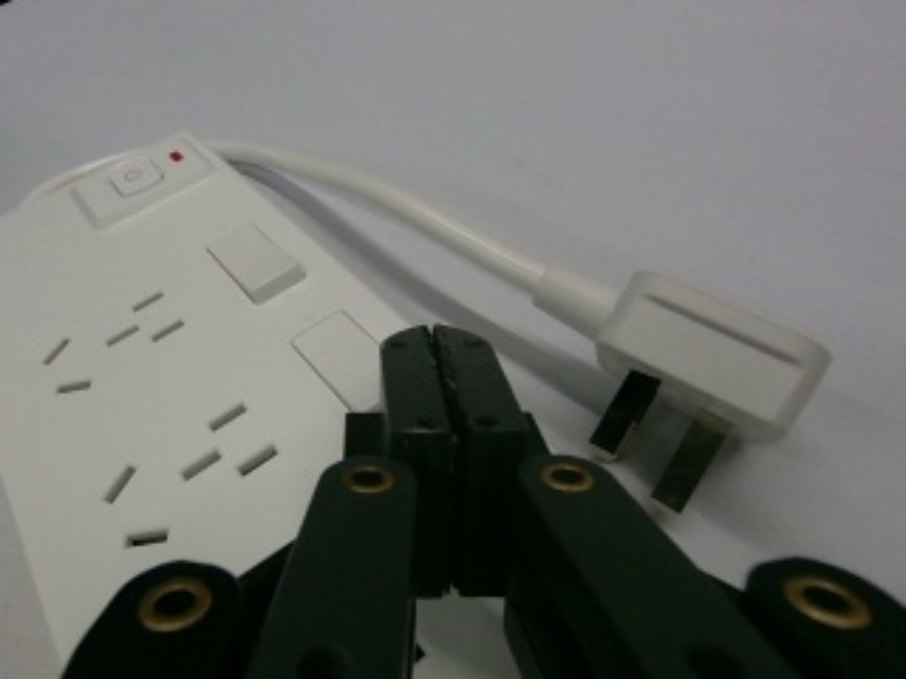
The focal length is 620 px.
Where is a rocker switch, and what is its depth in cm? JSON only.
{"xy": [338, 352], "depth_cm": 12.6}
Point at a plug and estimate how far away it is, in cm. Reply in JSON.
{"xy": [717, 357], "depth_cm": 10.4}
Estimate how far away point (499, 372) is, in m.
0.089
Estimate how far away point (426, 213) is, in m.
0.151
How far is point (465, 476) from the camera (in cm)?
7.5
